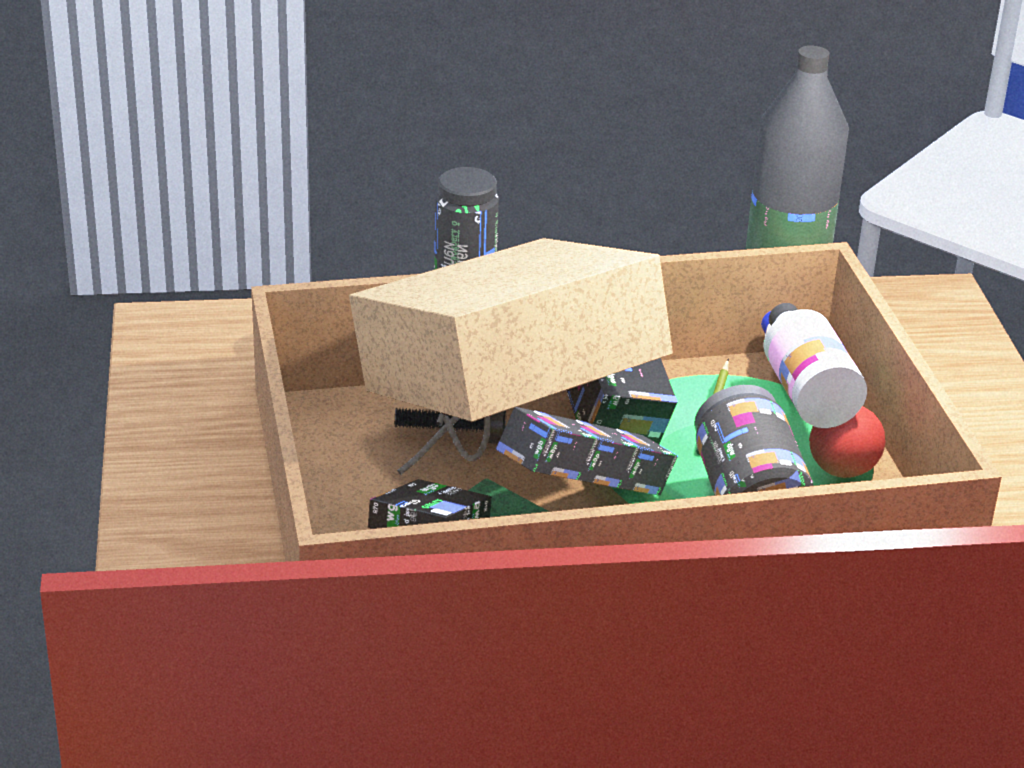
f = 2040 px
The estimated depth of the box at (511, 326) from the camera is 5.7 ft.
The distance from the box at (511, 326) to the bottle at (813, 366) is 0.9 ft.
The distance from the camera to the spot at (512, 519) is 5.5 ft.
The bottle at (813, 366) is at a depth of 6.0 ft.
